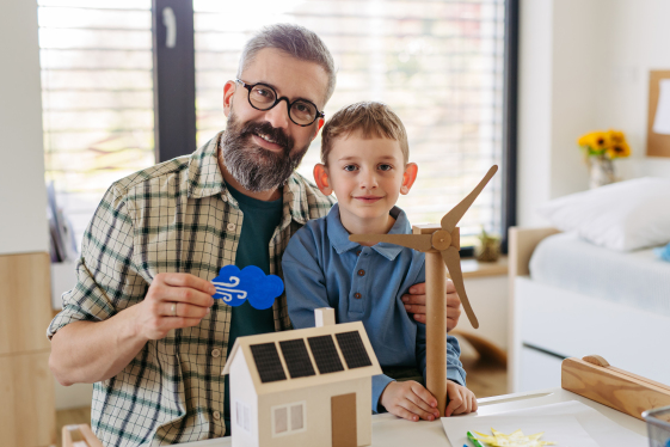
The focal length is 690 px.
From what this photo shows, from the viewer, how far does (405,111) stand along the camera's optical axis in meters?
3.35

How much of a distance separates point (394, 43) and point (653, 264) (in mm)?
1612

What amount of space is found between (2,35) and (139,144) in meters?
0.77

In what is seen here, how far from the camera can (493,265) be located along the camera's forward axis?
3372 mm

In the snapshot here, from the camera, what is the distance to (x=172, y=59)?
286 cm

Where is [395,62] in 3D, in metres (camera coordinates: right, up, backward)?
(0.29, 0.76, -3.29)

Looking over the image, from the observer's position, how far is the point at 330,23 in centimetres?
313

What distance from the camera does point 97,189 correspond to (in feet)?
9.33

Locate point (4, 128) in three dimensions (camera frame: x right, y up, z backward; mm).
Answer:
(-1074, 308, -2252)

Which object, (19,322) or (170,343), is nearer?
(170,343)

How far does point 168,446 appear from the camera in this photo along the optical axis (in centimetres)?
98

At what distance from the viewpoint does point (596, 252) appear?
245 centimetres

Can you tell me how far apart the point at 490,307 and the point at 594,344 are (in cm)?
95

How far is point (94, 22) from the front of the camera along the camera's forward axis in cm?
276

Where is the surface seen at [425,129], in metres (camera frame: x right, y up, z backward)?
(0.44, 0.46, -3.40)

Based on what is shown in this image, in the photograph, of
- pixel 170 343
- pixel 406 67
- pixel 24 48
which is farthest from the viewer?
pixel 406 67

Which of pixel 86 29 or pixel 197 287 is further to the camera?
pixel 86 29

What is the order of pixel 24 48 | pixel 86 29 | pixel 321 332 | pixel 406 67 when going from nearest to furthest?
pixel 321 332, pixel 24 48, pixel 86 29, pixel 406 67

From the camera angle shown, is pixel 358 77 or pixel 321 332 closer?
pixel 321 332

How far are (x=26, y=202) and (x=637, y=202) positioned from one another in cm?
208

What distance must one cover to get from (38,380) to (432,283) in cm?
180

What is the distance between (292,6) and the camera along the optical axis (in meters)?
3.04

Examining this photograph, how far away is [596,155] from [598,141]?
0.22 ft
